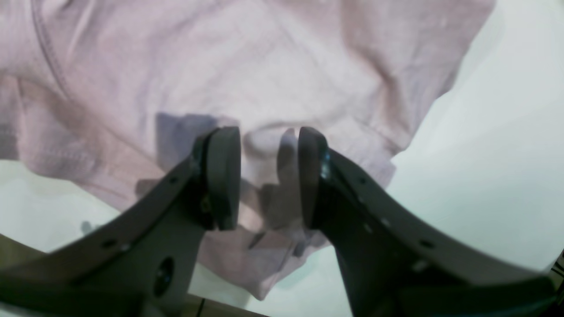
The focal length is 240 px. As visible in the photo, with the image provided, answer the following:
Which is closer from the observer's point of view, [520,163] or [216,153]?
[216,153]

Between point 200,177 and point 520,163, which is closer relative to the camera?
point 200,177

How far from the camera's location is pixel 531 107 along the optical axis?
175mm

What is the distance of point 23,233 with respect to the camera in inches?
6.01

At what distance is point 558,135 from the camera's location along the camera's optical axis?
18.6cm

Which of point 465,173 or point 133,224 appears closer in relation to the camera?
point 133,224

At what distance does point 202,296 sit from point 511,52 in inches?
11.05

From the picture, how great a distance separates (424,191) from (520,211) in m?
0.098

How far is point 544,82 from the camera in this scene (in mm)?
170

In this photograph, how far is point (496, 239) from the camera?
0.208 metres

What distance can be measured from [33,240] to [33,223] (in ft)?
0.042

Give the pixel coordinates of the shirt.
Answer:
(264, 79)

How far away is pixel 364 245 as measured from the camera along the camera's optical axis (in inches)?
2.68

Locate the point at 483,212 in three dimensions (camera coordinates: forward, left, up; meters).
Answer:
(0.198, -0.166, -0.045)

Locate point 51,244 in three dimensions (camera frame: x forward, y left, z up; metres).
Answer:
(0.158, 0.153, -0.057)

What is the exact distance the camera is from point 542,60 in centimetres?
16.5

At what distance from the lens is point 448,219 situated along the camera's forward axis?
195 millimetres

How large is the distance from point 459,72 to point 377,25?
0.071 metres
